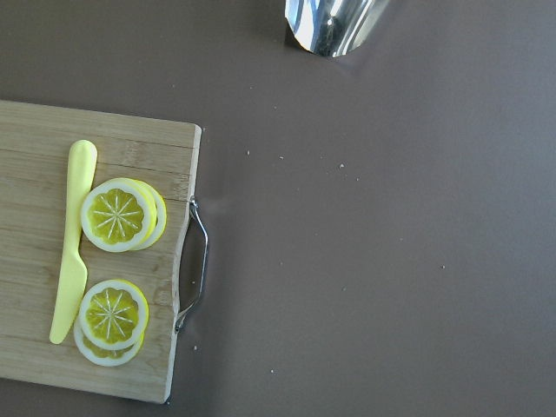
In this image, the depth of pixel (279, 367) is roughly 35.2 centimeters.
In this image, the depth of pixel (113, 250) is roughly 32.4 centimeters.
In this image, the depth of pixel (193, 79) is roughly 34.8 centimeters.
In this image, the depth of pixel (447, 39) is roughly 33.7 centimeters.
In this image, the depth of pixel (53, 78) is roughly 35.3 centimeters.
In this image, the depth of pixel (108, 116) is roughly 33.5 centimeters.
